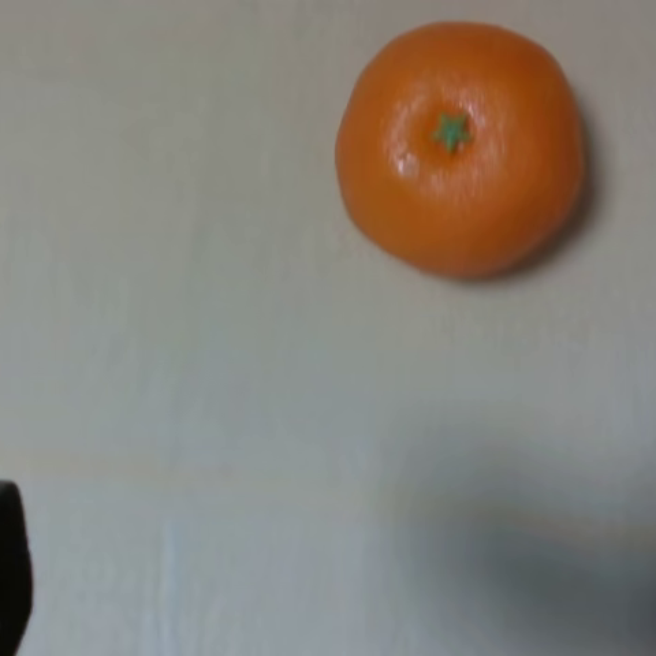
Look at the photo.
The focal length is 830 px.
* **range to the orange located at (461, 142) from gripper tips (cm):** 14.4
